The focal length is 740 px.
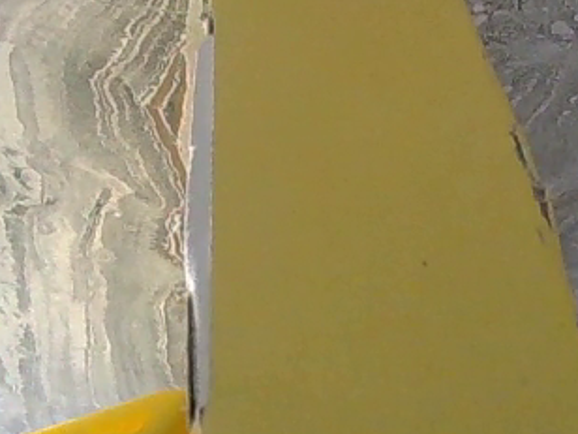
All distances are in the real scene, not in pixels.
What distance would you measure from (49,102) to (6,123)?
0.011 m

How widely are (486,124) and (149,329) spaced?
160mm

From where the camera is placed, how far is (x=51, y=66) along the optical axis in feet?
0.476

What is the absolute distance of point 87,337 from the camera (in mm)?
221

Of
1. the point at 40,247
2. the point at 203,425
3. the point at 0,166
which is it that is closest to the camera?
the point at 203,425

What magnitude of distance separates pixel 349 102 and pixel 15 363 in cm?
18.0

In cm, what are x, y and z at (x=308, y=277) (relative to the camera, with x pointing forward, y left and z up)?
(6.9, -0.2, -0.5)

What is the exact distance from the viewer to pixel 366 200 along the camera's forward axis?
73mm

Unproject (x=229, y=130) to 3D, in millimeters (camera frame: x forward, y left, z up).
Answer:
(79, 6, 9)

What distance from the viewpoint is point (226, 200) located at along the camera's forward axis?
7.4cm

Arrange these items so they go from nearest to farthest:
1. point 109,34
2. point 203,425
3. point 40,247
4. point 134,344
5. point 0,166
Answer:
1. point 203,425
2. point 109,34
3. point 0,166
4. point 40,247
5. point 134,344

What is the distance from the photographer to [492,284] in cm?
6.7

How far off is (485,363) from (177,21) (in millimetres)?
97

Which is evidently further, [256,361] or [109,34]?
[109,34]

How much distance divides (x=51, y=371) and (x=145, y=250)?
0.067 meters

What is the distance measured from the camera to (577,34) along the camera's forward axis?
0.471 ft

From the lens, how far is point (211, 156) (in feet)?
0.256

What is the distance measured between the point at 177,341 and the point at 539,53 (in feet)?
0.441

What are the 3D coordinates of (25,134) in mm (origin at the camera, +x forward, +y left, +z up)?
(158, 54, 17)

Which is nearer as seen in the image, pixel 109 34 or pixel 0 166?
pixel 109 34

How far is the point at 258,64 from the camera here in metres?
0.085

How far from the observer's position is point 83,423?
85 mm
